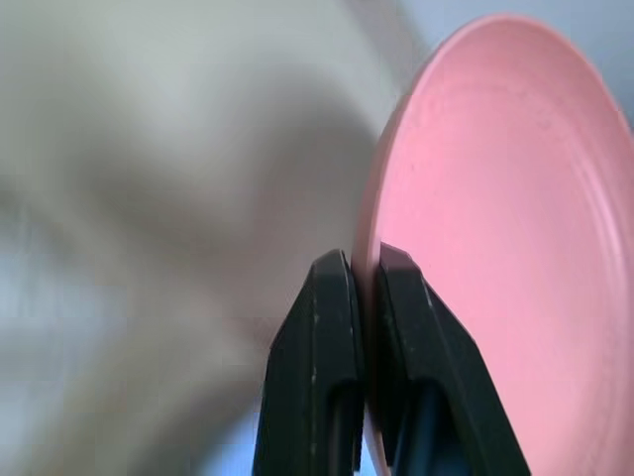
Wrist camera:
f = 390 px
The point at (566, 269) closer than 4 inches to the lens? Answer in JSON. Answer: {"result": false}
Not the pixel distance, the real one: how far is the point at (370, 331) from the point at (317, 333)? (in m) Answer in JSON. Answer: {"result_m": 0.014}
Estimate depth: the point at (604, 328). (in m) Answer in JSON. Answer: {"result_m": 0.197}
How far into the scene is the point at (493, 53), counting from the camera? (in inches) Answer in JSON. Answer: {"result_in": 5.5}
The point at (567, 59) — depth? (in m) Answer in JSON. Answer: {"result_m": 0.159}
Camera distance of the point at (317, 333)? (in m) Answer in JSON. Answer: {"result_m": 0.065}
